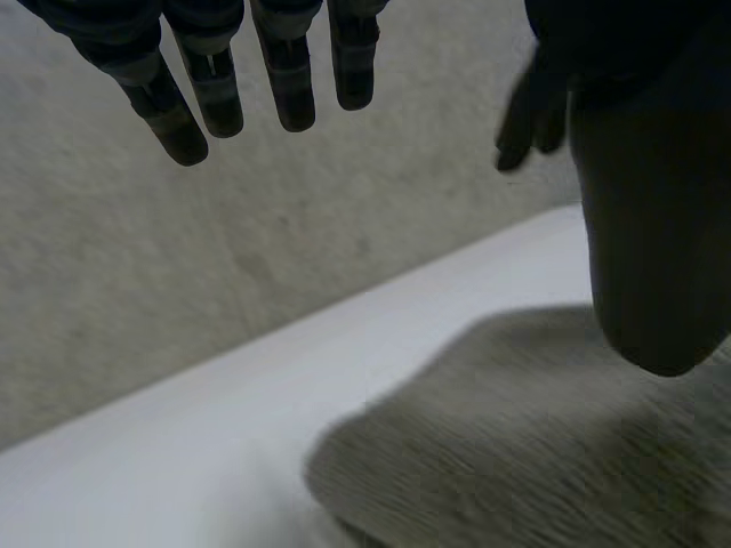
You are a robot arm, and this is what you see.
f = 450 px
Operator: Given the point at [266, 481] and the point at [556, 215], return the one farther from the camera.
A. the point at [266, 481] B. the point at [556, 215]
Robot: B. the point at [556, 215]
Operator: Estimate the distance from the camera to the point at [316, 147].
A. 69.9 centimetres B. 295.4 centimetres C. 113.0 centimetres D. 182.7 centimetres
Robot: A. 69.9 centimetres
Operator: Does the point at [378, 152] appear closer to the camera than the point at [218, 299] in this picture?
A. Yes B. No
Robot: B. No
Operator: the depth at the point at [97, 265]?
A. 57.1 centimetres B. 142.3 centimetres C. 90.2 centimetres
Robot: A. 57.1 centimetres
